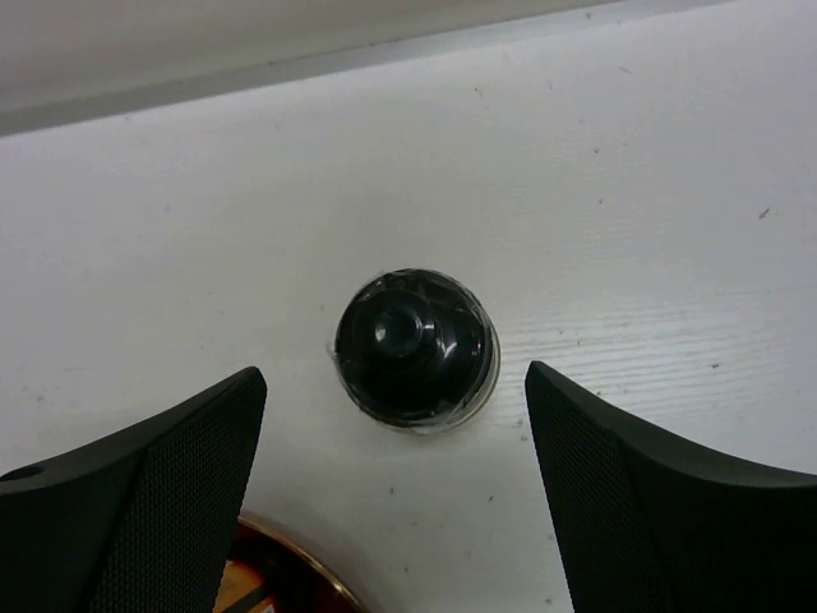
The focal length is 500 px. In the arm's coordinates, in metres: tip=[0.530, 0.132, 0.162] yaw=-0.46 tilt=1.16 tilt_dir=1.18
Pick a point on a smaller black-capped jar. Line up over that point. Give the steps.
Smaller black-capped jar: pixel (415, 341)
Spot straight below the gripper: (394, 376)
Error right in the image: about 0.008 m
Error up in the image: about 0.009 m
Image right, in the arm's axes = (cos(yaw), sin(yaw)) = (cos(-0.46), sin(-0.46)) = (0.896, -0.444)
Image up, in the arm's axes = (-sin(yaw), cos(yaw)) = (0.444, 0.896)
Move = error right * image right + error up * image up = 0.008 * (0.896, -0.444) + 0.009 * (0.444, 0.896) = (0.011, 0.005) m
New position = tip + move = (0.530, 0.132) + (0.011, 0.005) = (0.541, 0.137) m
Length of the move = sqrt(0.011^2 + 0.005^2) = 0.012 m
Lined up already (within 0.02 m)? 0.012 < 0.02, so yes
